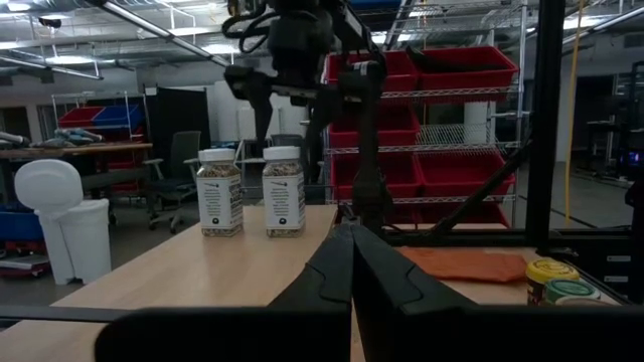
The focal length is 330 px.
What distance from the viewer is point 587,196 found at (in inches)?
162.00

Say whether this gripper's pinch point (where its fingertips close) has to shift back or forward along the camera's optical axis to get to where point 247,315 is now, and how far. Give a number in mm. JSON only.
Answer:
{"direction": "back", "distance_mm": 74}

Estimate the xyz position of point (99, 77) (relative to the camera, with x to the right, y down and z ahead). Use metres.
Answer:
(-3.476, -1.635, 4.975)

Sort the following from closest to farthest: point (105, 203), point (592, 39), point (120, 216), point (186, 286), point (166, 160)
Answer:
point (186, 286)
point (105, 203)
point (166, 160)
point (120, 216)
point (592, 39)

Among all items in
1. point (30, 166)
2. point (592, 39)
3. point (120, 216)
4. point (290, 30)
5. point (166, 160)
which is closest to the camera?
point (290, 30)

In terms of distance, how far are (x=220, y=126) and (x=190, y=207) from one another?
4.549 ft

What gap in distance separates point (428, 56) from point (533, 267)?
79.29 inches

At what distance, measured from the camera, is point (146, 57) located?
4952mm

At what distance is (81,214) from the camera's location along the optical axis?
224.0cm

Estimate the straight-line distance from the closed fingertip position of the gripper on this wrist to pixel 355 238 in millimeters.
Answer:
16

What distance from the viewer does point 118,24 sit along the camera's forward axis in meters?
4.657

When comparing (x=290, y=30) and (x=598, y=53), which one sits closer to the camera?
(x=290, y=30)

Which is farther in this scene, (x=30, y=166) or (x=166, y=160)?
(x=166, y=160)

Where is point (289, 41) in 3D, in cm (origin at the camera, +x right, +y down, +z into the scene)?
(-4.0, -16.3, 37.2)

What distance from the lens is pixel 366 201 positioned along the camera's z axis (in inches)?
29.32

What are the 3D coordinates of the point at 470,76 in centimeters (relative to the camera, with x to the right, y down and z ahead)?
(87.7, -64.2, 194.5)

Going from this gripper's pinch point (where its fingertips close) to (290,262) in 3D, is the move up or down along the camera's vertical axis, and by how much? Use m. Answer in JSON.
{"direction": "down", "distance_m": 0.058}

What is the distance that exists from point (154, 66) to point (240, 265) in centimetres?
568.7

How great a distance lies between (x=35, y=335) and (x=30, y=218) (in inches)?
125.81

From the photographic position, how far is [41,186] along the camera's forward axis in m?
2.077

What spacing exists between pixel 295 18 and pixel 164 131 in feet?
12.840

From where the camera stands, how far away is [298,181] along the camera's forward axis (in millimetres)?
382

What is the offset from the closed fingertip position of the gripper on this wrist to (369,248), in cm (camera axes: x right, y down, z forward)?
(0.2, -0.2, -2.3)

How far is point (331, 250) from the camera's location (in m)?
0.084

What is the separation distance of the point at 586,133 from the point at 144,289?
650.8 cm

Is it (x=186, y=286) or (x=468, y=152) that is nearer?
(x=186, y=286)

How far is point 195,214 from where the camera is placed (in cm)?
384.4
